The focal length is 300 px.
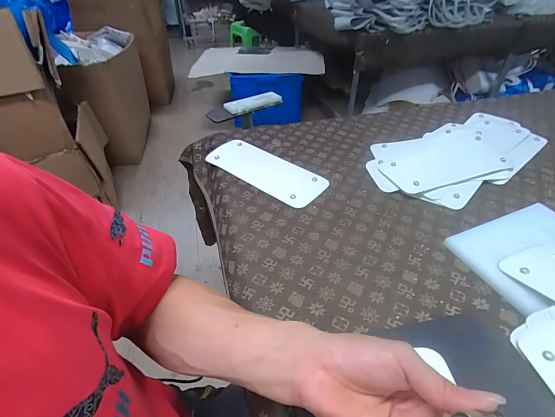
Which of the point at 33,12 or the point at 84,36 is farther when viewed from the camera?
the point at 84,36

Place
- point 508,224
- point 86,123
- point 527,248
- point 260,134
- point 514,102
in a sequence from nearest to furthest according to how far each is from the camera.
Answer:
point 527,248, point 508,224, point 260,134, point 514,102, point 86,123

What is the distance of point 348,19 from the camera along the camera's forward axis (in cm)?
175.5

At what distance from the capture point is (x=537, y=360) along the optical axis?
1.232 ft

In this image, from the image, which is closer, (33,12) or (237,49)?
(33,12)

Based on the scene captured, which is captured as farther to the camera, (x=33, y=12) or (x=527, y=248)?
(x=33, y=12)

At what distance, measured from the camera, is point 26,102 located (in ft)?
3.394

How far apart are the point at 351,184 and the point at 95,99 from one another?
4.679 feet

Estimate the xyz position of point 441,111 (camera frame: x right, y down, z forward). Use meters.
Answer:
(0.489, -0.289, 0.910)

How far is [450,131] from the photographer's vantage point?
2.622 ft

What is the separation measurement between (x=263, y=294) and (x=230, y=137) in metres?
0.472

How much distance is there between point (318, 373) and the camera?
0.780 ft

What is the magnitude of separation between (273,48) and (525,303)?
258.0cm

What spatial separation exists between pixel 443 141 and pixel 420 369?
0.687m

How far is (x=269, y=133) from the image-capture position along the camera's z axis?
0.821 m

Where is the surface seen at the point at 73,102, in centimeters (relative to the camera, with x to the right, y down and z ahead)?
(-97.6, -50.8, 143.9)

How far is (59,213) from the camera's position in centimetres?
22.4

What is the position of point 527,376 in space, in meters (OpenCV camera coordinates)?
(0.296, 0.199, 0.365)

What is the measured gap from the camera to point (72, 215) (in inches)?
9.34

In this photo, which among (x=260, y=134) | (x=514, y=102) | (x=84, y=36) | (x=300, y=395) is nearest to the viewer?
(x=300, y=395)

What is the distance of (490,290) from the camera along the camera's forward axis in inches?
18.38

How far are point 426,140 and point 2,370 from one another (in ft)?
2.804

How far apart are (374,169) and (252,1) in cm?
209.1
